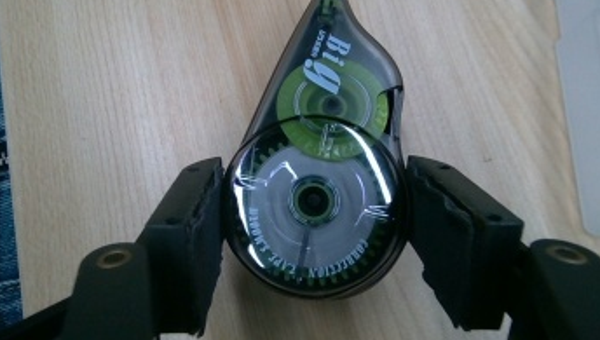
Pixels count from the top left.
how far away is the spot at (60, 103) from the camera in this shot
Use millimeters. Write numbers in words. one hundred thirty millimetres
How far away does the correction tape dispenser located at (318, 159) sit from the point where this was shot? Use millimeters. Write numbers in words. eighty-three millimetres
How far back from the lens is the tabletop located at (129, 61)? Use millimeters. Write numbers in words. one hundred thirty-six millimetres
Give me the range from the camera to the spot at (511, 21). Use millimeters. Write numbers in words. one hundred forty-nine millimetres
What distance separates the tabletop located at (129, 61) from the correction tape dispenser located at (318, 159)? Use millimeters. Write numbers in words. ninety-three millimetres
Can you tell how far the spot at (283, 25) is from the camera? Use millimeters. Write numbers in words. one hundred forty-three millimetres
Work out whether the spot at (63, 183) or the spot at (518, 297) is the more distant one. the spot at (63, 183)
